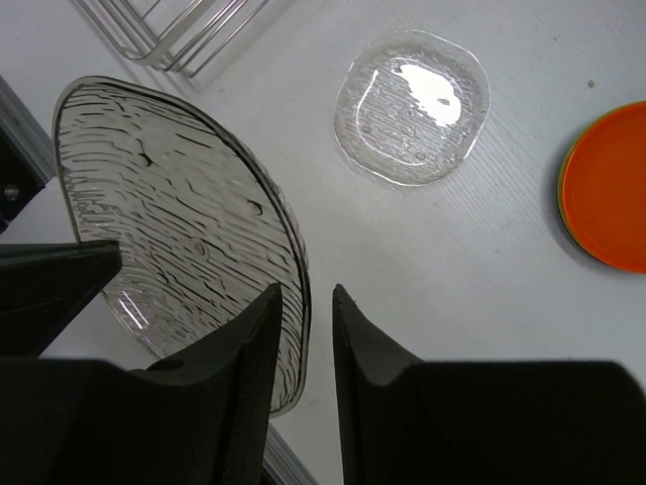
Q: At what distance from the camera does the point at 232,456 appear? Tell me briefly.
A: About 2.9 inches.
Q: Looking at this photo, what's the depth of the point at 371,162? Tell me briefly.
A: 16.4 inches.
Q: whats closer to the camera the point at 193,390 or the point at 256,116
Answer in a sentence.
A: Pretty sure it's the point at 193,390.
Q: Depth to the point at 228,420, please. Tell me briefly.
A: Roughly 2.8 inches from the viewpoint.
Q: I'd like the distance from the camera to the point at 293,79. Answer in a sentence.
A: Its depth is about 16.8 inches.
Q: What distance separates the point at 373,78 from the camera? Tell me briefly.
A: Close to 16.2 inches.
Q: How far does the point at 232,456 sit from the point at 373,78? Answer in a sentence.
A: I get 16.0 inches.
